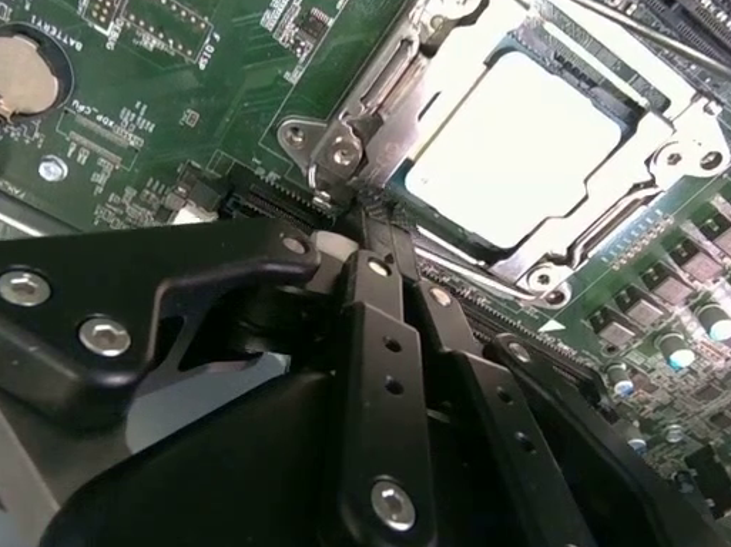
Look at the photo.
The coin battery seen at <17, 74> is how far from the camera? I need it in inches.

5.2 inches

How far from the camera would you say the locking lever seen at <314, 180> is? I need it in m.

0.150 metres

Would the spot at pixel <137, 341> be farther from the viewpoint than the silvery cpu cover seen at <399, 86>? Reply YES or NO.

NO

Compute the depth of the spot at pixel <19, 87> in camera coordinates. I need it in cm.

13.3 centimetres

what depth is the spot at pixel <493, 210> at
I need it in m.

0.152 metres

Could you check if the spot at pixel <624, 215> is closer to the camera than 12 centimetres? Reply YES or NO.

NO

